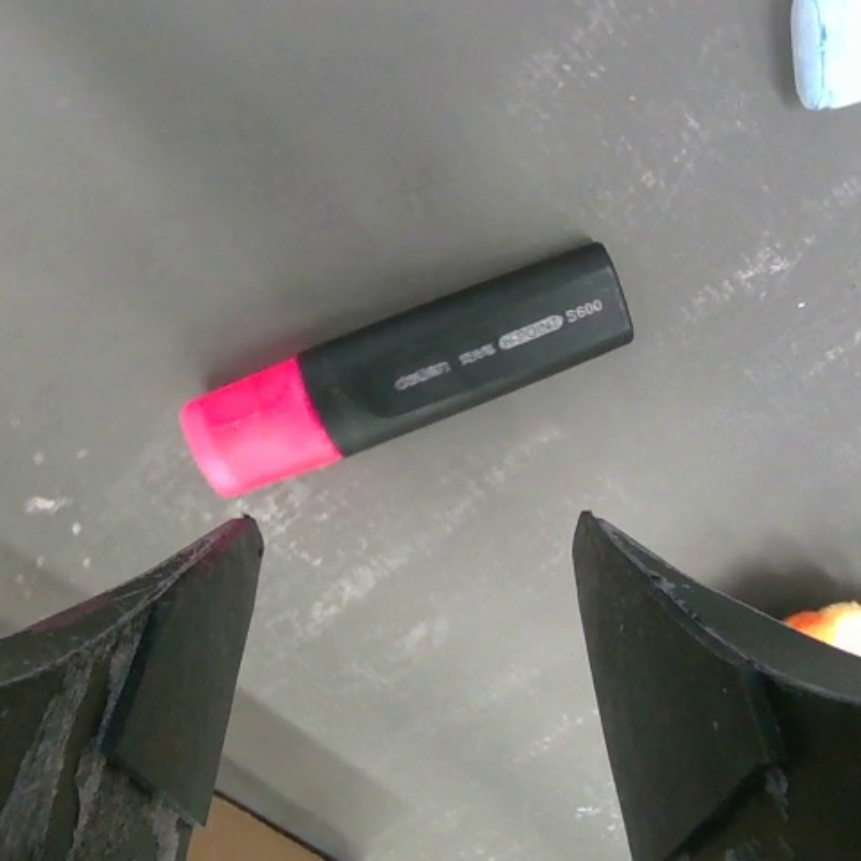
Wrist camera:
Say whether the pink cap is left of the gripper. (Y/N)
Y.
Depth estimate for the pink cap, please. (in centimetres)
About 16.5 cm.
